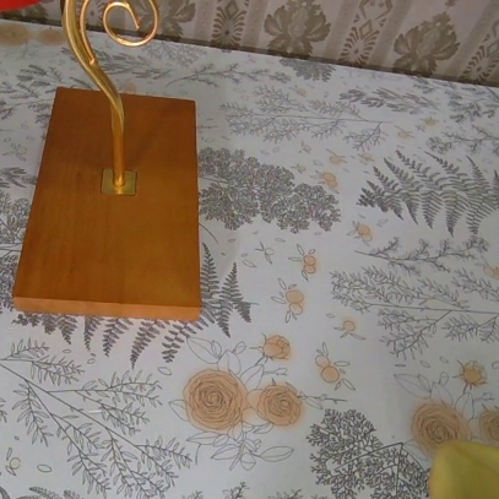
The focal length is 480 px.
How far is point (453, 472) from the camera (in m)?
0.087
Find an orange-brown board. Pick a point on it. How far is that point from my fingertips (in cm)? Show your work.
Where the fingertips would meet: pixel (192, 469), depth ~ 9.4 cm
Orange-brown board: pixel (112, 202), depth ~ 34.8 cm
Ahead = object depth - fingertip depth = 34.8 - 9.4 = 25.4 cm
Right of the fingertips ~ -5.4 cm
Down from the fingertips ~ -10.1 cm
Total distance = sqrt(ahead**2 + right**2 + down**2) = sqrt(25.4**2 + (-5.4)**2 + (-10.1)**2) = 27.9 cm
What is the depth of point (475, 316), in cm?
35.6
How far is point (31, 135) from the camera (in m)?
0.400
